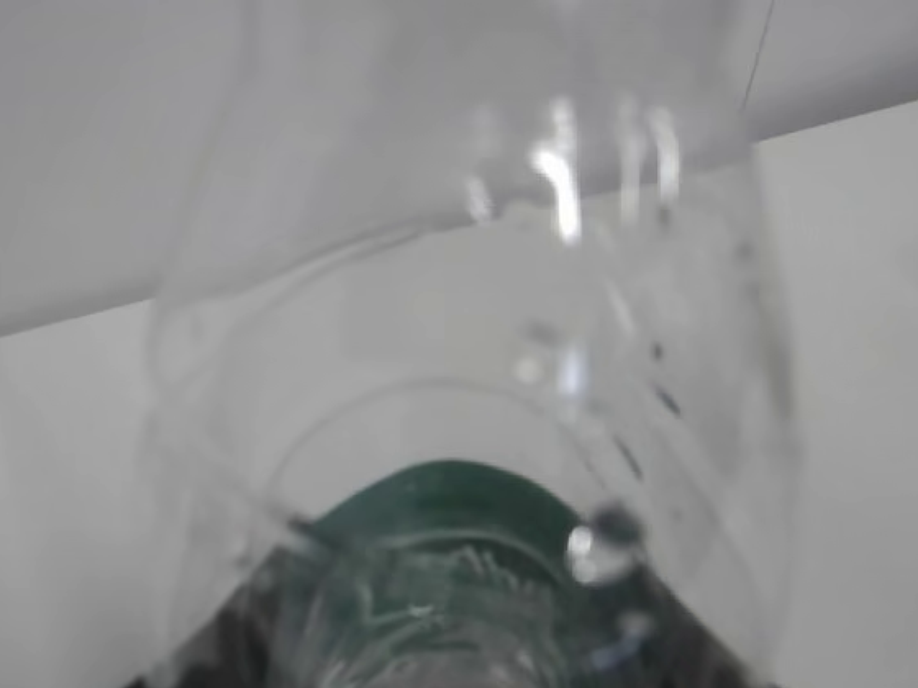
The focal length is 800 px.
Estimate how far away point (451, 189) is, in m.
0.37
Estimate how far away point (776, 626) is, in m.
0.20
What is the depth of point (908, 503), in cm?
23.9
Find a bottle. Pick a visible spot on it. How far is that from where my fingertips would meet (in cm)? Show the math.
Where the fingertips would meet: at (459, 578), depth ~ 12.0 cm
Bottle: at (471, 425), depth ~ 26.0 cm
Ahead = object depth - fingertip depth = 26.0 - 12.0 = 14.0 cm
Right of the fingertips ~ 0.6 cm
Down from the fingertips ~ -1.3 cm
Distance = sqrt(ahead**2 + right**2 + down**2) = sqrt(14.0**2 + 0.6**2 + (-1.3)**2) = 14.1 cm
